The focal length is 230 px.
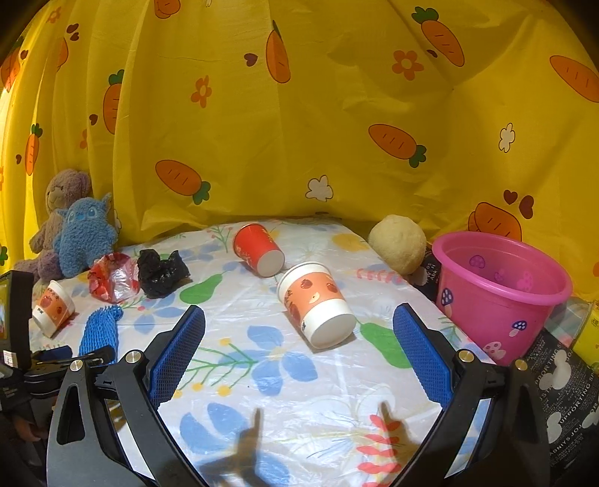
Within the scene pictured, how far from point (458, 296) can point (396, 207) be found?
40.8 cm

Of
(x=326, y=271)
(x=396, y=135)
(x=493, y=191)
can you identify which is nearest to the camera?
(x=326, y=271)

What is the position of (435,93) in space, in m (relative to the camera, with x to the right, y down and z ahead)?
(0.366, -0.400, 0.431)

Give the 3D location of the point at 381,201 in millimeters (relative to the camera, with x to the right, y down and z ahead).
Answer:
(221, -115, 575)

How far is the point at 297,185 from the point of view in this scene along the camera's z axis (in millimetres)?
487

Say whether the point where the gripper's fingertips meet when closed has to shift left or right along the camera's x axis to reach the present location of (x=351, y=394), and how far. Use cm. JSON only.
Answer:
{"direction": "right", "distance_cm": 4.8}

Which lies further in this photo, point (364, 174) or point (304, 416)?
point (364, 174)

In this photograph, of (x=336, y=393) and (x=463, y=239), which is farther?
(x=463, y=239)

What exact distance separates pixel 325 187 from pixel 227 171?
0.748ft

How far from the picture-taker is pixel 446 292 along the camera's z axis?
0.842 feet

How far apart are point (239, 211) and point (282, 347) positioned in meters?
0.39

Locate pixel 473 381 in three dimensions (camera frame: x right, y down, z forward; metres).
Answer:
(0.057, 0.044, 0.048)

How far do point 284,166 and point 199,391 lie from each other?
1.397 feet

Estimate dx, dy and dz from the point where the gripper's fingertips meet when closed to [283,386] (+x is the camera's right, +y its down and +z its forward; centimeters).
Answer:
(-1.4, 9.7, 6.1)

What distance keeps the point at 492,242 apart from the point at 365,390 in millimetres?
352

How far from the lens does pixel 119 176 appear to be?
0.40 meters

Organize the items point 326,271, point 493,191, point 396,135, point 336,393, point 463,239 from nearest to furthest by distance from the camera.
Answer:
point 336,393, point 326,271, point 463,239, point 493,191, point 396,135

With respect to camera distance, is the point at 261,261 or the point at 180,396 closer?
the point at 180,396

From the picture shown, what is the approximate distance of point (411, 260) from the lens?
1.521ft

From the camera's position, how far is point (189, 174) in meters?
0.53

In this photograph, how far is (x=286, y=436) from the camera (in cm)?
13.9

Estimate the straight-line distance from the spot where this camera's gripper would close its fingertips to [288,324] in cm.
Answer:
15.7

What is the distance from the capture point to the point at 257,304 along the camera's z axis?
31.3 cm

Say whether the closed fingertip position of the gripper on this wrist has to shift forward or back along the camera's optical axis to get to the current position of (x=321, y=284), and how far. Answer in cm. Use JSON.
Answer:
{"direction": "forward", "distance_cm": 11.4}

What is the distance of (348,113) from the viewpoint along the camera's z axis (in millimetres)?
508

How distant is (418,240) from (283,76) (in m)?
0.45

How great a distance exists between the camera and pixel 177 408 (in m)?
0.16
